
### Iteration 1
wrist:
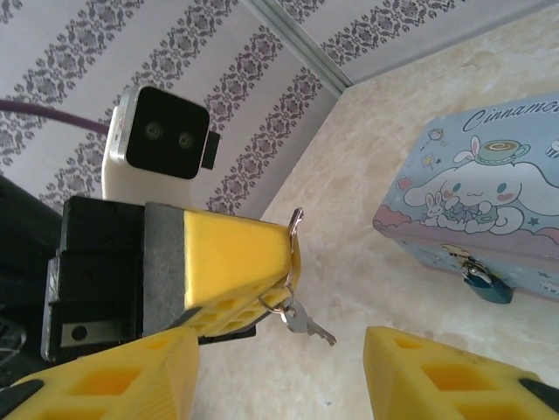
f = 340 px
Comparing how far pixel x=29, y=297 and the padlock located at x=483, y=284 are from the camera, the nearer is pixel x=29, y=297.
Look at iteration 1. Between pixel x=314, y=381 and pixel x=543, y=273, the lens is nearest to pixel x=543, y=273.
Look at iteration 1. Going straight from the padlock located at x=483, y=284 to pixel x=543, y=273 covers 5 centimeters.

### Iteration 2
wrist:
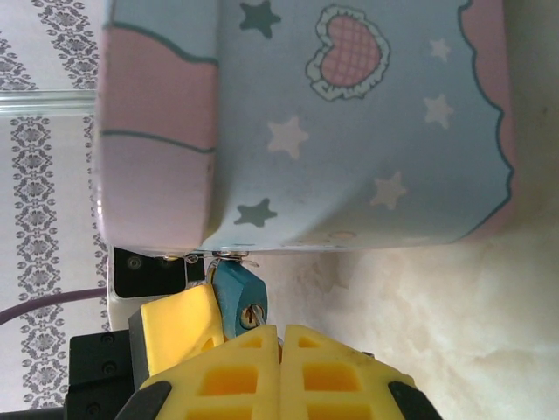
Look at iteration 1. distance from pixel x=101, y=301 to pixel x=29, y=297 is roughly 8 centimeters
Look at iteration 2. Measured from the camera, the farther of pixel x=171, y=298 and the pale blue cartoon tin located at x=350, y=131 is pixel x=171, y=298.

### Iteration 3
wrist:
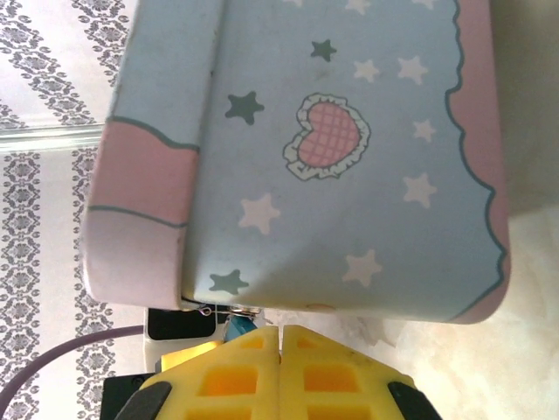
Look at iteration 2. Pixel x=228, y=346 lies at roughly 8 centimeters from the camera.

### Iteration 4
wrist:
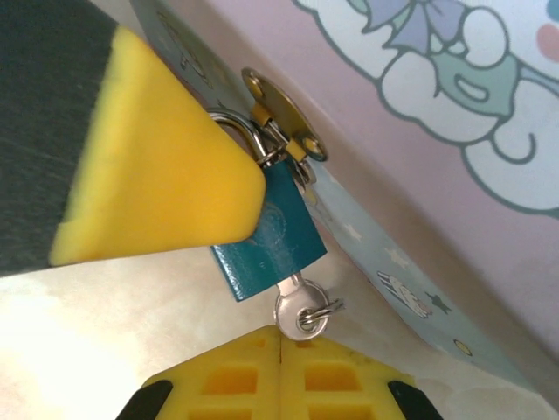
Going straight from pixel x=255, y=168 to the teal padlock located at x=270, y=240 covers 2 centimeters.
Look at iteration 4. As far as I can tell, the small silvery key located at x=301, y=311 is 8 centimeters from the camera.
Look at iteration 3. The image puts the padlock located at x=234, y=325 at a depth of 13 centimeters.
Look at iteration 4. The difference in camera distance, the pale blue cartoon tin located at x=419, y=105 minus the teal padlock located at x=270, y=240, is -3 centimeters.
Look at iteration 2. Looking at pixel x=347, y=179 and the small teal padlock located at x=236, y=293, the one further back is the small teal padlock located at x=236, y=293.
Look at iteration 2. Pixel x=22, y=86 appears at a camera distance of 68 centimeters.
